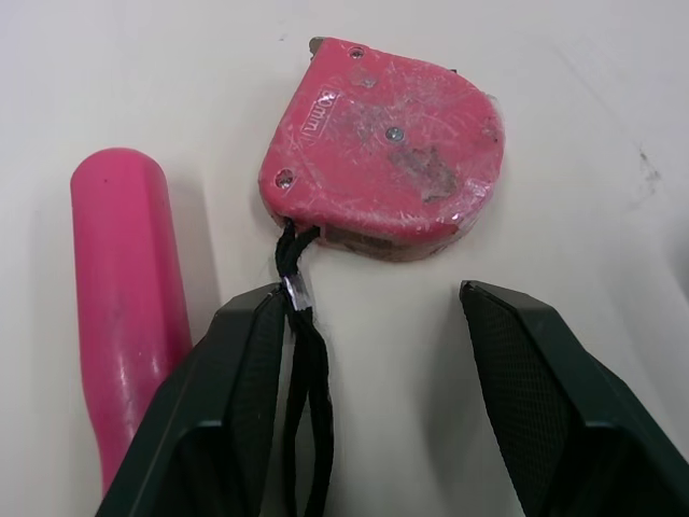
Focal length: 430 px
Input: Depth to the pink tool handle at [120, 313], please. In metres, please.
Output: Depth: 0.085 m.
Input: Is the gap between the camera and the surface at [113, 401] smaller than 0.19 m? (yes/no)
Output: Yes
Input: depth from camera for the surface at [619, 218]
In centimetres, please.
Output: Somewhere near 11.0 cm.
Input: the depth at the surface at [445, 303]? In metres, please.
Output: Approximately 0.101 m.
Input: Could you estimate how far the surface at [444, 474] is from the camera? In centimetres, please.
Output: Close to 8.6 cm.
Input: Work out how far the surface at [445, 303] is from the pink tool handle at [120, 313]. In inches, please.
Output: Straight line: 2.8 in.
